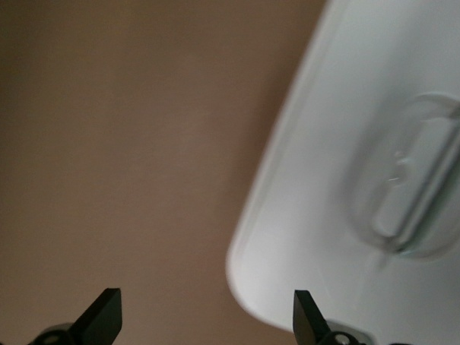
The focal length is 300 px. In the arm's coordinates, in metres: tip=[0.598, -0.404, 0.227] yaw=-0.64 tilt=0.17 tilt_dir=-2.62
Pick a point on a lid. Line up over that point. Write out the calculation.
Lid: pixel (347, 114)
Going straight down, the gripper lands at: (221, 238)
Error right in the image ≈ 0.094 m
Error up in the image ≈ 0.097 m
Image right, in the arm's axes = (cos(yaw), sin(yaw)) = (cos(-0.64), sin(-0.64)) = (0.802, -0.597)
Image up, in the arm's axes = (-sin(yaw), cos(yaw)) = (0.597, 0.802)
Move = error right × image right + error up × image up = 0.094 × (0.802, -0.597) + 0.097 × (0.597, 0.802) = (0.133, 0.022) m
New position = tip + move = (0.598, -0.404) + (0.133, 0.022) = (0.731, -0.382) m
Length of the move = √(0.133² + 0.022²) = 0.135 m
Lined up already (within 0.02 m)? 0.135 ≥ 0.02, so no
